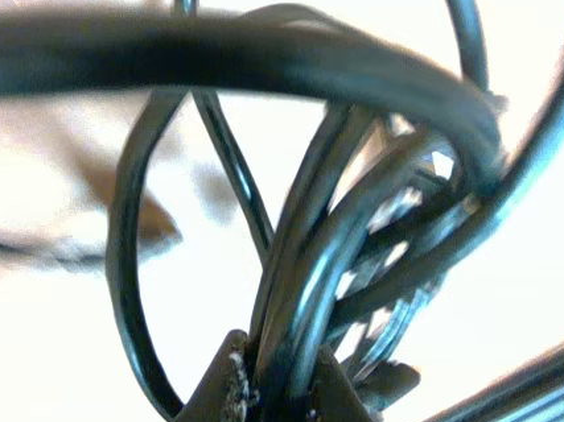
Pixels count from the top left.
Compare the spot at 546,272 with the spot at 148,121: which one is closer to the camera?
the spot at 148,121
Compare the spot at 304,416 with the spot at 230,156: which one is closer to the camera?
the spot at 304,416
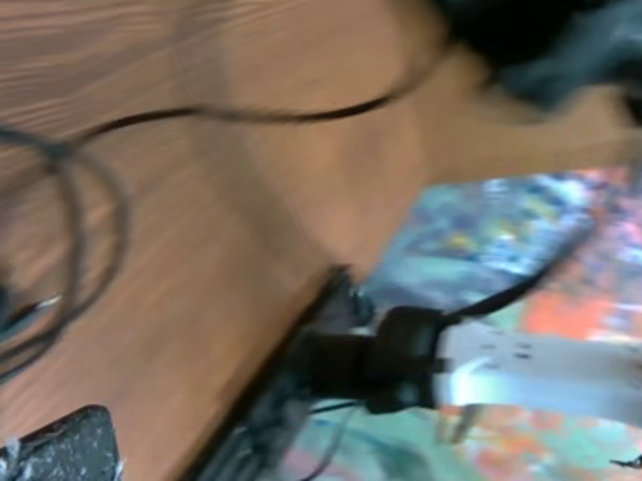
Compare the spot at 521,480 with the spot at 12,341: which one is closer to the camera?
the spot at 12,341
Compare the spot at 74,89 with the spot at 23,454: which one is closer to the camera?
the spot at 23,454
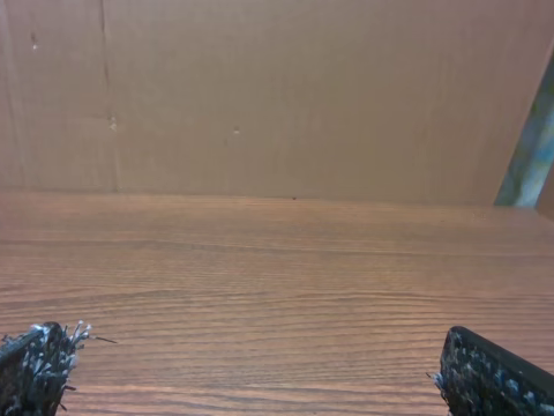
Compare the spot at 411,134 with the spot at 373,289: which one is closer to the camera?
the spot at 373,289
